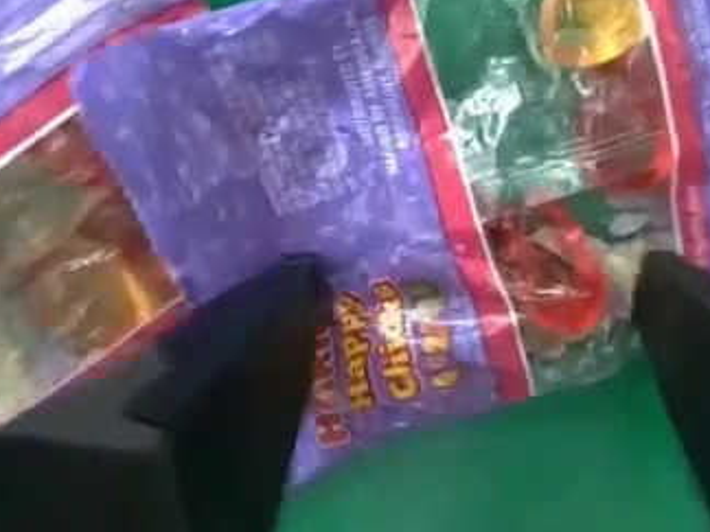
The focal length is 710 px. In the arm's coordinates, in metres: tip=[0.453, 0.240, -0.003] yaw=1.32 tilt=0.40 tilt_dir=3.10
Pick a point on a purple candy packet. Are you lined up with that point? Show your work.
Purple candy packet: pixel (481, 117)
Where the gripper would land: (490, 289)
Error right in the picture: about -0.001 m
Error up in the picture: about 0.025 m
Picture right, in the arm's axes = (cos(yaw), sin(yaw)) = (cos(1.32), sin(1.32)) = (0.248, 0.969)
Picture up, in the arm's axes = (-sin(yaw), cos(yaw)) = (-0.969, 0.248)
Move = error right * picture right + error up * picture up = -0.001 * (0.248, 0.969) + 0.025 * (-0.969, 0.248) = (-0.024, 0.005) m
Goal = tip + move = (0.453, 0.240) + (-0.024, 0.005) = (0.429, 0.245) m
Length of the move = sqrt((-0.024)^2 + 0.005^2) = 0.025 m
Lined up (within 0.02 m)? 0.025 >= 0.02, so no
